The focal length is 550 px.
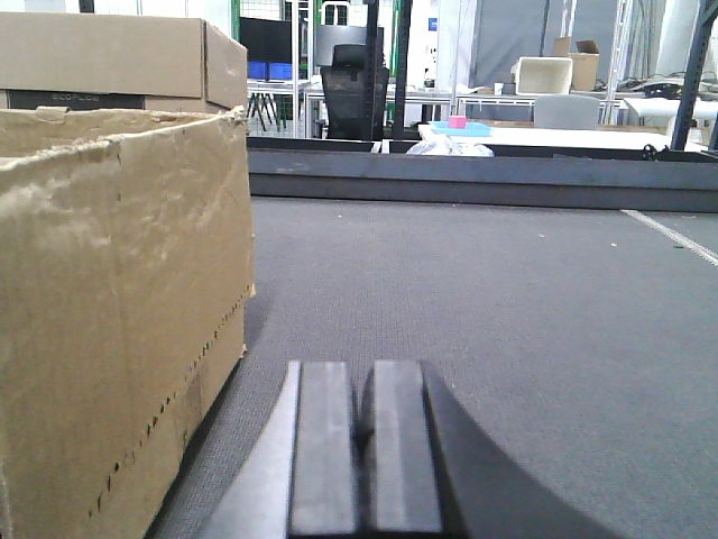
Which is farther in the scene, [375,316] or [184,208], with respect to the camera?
[375,316]

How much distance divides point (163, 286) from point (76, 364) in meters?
0.073

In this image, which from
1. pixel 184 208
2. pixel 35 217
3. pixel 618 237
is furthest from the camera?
pixel 618 237

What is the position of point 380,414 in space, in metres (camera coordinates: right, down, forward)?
(0.004, 0.027, 0.092)

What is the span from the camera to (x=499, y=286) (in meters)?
0.615

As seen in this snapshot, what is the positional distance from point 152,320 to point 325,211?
67.5 cm

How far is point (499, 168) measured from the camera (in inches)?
38.34

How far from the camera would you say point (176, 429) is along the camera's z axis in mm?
306

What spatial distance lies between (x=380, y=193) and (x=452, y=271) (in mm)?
351

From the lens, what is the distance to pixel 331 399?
9.6 centimetres

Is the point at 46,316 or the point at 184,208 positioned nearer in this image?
the point at 46,316

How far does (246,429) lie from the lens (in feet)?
1.236

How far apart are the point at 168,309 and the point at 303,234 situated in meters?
0.540

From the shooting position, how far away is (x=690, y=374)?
1.484 feet

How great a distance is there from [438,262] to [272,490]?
0.620 m

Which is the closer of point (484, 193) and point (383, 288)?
point (383, 288)

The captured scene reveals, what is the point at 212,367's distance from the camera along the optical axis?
358 millimetres

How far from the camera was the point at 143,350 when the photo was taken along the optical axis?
252 mm

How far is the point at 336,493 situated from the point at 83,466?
0.178 meters

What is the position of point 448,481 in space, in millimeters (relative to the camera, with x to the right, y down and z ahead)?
(12, 31, 76)

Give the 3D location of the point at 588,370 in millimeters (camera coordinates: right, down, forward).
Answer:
(185, 95, 453)

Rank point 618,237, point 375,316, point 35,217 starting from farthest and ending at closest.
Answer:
point 618,237, point 375,316, point 35,217

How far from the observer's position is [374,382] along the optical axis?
101mm
